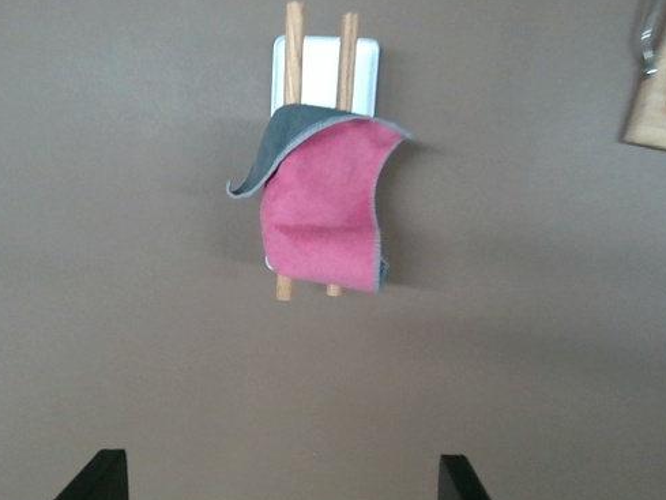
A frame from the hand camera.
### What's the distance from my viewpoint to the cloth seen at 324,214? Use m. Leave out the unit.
0.460

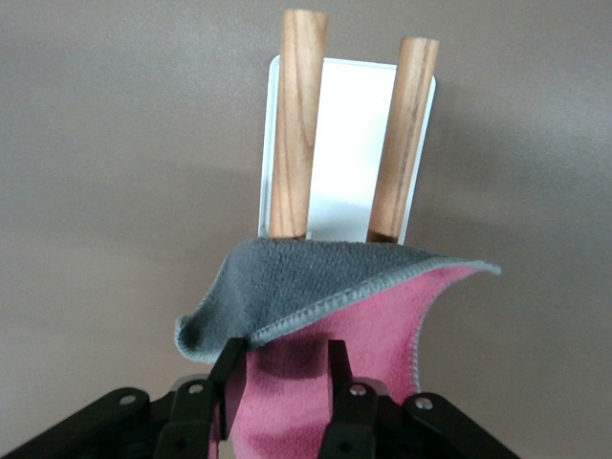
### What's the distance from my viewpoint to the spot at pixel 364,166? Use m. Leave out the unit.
0.262

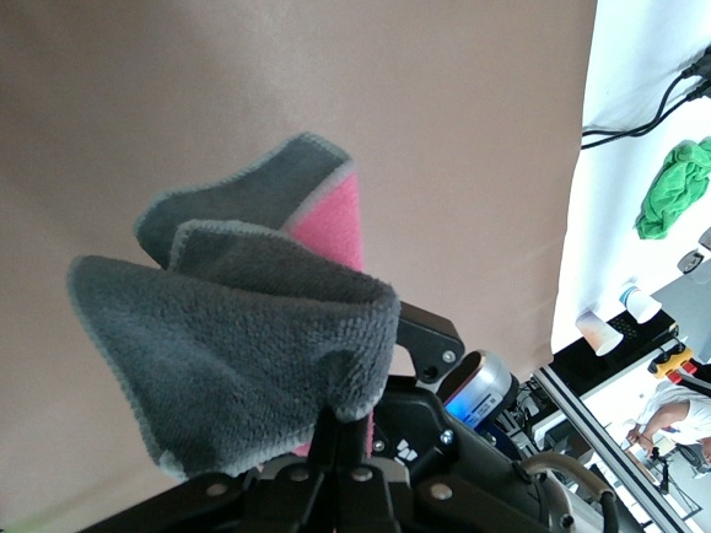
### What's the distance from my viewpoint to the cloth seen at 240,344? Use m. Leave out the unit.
0.155

